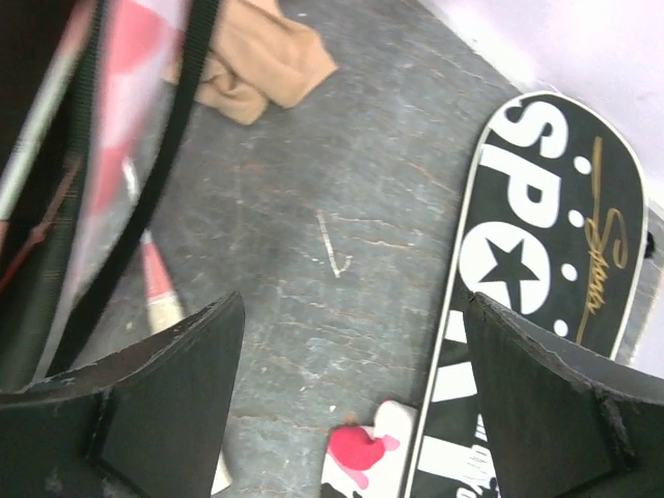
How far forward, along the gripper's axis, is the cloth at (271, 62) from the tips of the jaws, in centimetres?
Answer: About 31.9 centimetres.
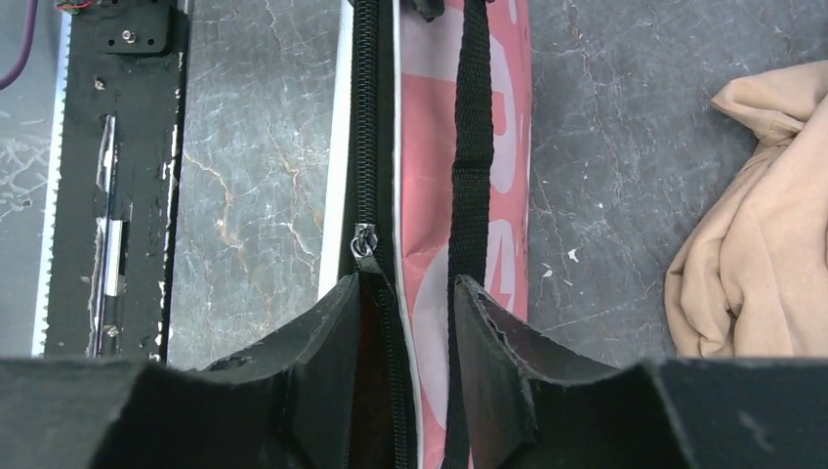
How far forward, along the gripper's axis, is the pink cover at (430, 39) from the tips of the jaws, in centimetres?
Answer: About 6.3 centimetres.
